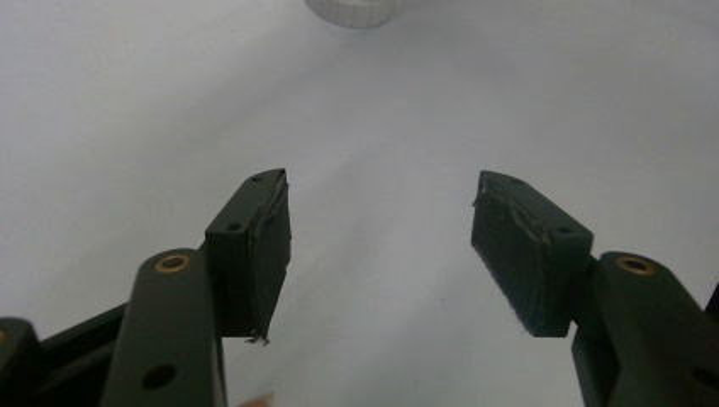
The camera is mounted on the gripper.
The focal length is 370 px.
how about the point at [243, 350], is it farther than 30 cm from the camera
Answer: No
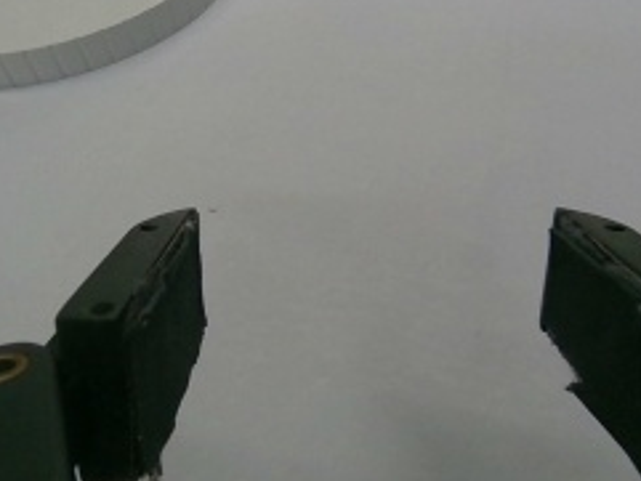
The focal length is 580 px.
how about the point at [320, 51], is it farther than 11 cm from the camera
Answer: Yes
